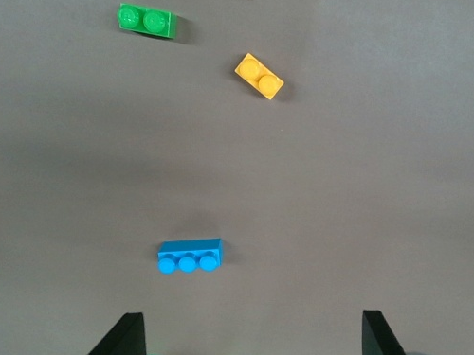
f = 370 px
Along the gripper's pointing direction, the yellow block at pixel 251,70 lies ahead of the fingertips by 33.0 centimeters.
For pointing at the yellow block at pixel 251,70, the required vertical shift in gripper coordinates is up.
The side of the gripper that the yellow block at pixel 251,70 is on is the left.
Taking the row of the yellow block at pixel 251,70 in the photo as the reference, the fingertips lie below it.
